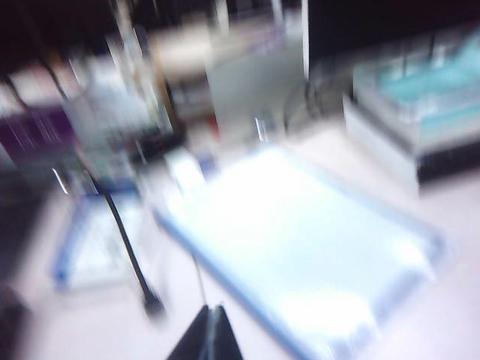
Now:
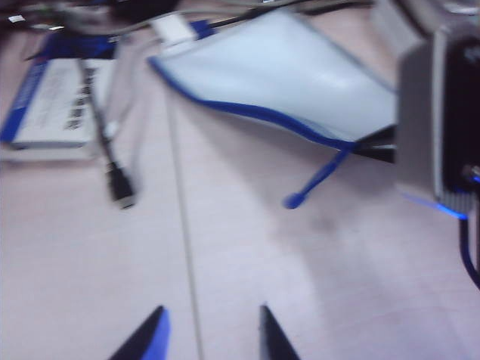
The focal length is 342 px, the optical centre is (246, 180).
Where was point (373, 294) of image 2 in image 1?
out of view
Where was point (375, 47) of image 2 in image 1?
[354, 148]
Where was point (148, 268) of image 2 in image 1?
out of view
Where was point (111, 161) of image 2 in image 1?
[145, 289]
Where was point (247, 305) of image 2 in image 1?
out of view
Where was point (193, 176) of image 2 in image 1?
[215, 290]
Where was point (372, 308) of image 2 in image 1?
out of view
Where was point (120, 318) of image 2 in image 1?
out of view
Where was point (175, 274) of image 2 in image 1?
out of view
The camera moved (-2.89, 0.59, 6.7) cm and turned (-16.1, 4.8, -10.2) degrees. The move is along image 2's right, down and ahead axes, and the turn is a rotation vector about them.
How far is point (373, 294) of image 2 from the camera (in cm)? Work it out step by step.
Same point in image 1: out of view, so can't triangulate
Depth ≈ 30.0 cm
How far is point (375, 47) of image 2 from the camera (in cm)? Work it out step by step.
Same point in image 1: (354, 148)
Lens distortion: small
With the camera's turn undone = (354, 148) rotated by (16.1, -4.8, 10.2) degrees = (342, 67)
Disparity in x = 342 - 375 = -33 px
Pixels from centre = 342 - 246 = 96 px
Depth = (focal length * move right - pixels from centre * move ahead) / disparity = (342 * (-2.89) - 96 * 6.7) / (-33) = (-988.38 - 643.2) / (-33) = -1631.58 / (-33) = 49.4 cm
